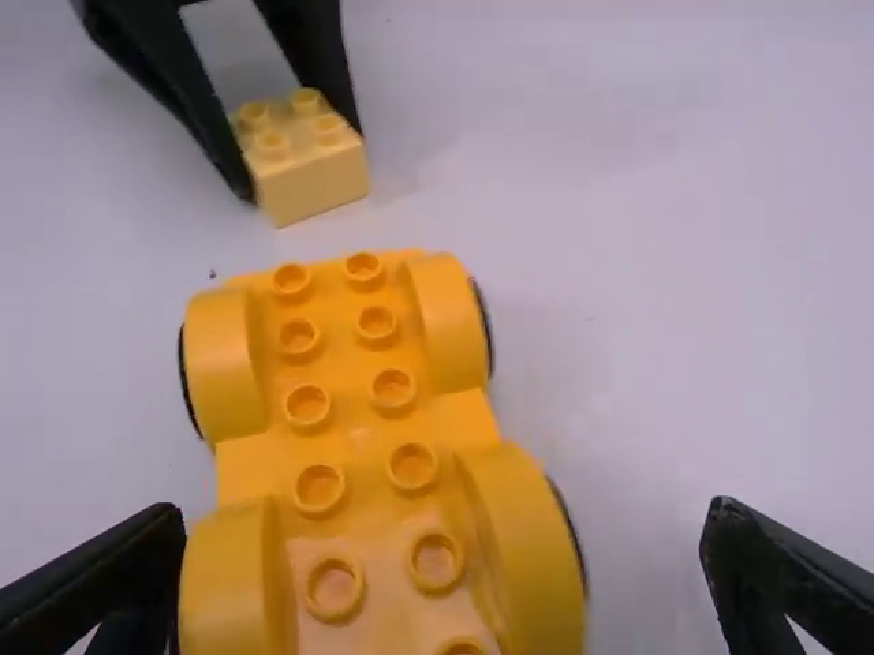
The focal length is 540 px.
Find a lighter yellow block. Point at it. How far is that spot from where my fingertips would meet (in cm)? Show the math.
Where the fingertips would meet: pixel (442, 530), depth: about 9.5 cm
Lighter yellow block: pixel (305, 157), depth: about 14.8 cm
Ahead = object depth - fingertip depth = 14.8 - 9.5 = 5.3 cm
Right of the fingertips: about -3.8 cm
Down from the fingertips: about -8.4 cm
Distance = sqrt(ahead^2 + right^2 + down^2) = sqrt(5.3^2 + (-3.8)^2 + (-8.4)^2) = 10.6 cm
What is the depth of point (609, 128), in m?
0.195
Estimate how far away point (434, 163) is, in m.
0.180
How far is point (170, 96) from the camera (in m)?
0.161
